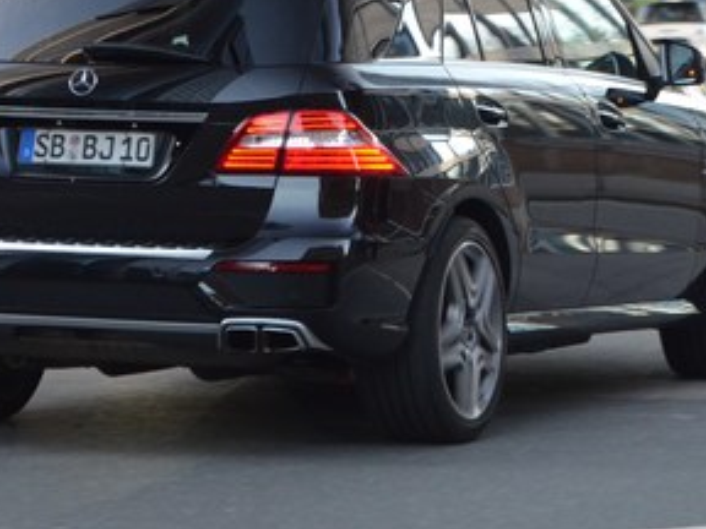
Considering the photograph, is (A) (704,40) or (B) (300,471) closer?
(B) (300,471)

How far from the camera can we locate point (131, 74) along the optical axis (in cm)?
836

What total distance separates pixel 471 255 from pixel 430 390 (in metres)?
0.48

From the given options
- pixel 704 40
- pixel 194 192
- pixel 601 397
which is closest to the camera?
pixel 194 192

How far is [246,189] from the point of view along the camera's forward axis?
8.26m

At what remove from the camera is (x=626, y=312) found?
10013 millimetres

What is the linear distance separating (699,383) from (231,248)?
9.61 ft

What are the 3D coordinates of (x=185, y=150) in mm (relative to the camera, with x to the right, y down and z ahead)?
(-458, -311, 8290)

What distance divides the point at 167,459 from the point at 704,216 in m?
2.66

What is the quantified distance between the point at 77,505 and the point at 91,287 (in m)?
0.79

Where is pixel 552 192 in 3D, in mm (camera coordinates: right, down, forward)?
(619, -224, 9421)

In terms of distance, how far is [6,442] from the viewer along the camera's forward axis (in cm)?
897

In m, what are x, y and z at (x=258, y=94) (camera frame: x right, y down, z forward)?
(-0.26, -0.46, 8.25)

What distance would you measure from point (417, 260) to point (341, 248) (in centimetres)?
32

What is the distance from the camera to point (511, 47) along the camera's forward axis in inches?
368

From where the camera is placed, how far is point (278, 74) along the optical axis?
829 cm

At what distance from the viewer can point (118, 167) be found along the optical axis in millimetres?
8346

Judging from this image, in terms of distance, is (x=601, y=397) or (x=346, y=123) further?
(x=601, y=397)

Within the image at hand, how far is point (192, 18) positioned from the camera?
843cm

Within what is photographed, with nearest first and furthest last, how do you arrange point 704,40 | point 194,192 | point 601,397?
point 194,192
point 601,397
point 704,40

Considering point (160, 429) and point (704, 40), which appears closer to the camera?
point (160, 429)

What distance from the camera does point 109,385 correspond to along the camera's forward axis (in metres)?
10.4

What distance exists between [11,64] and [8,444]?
45.4 inches
